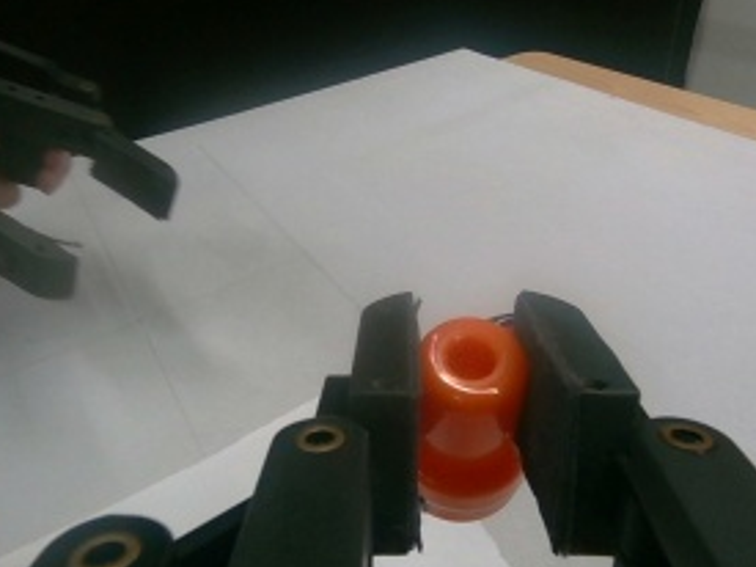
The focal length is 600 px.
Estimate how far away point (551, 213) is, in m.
0.34
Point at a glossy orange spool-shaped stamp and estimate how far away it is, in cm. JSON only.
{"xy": [474, 361], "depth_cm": 9.6}
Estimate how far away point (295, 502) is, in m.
0.06
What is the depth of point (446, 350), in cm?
9.5
